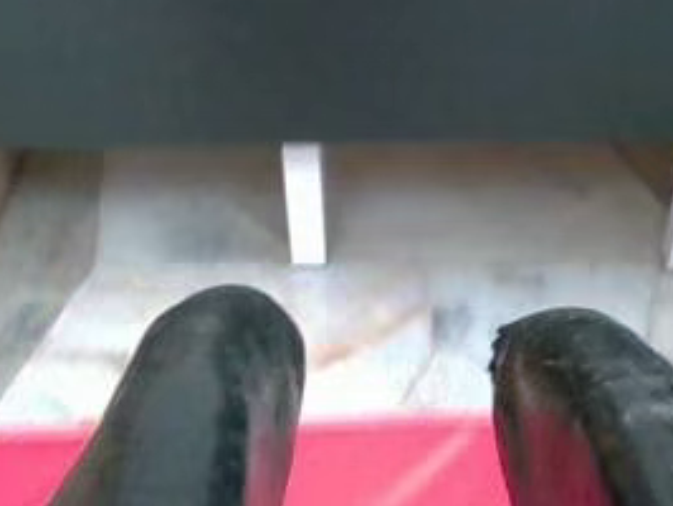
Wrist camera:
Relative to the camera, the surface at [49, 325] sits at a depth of 106.6 cm.
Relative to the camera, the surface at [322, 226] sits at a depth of 108.0 cm.
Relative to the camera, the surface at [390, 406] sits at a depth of 96.1 cm.
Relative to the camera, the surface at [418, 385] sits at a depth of 97.9 cm.
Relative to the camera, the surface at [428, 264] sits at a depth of 111.6 cm.
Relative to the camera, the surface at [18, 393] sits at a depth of 99.1 cm.
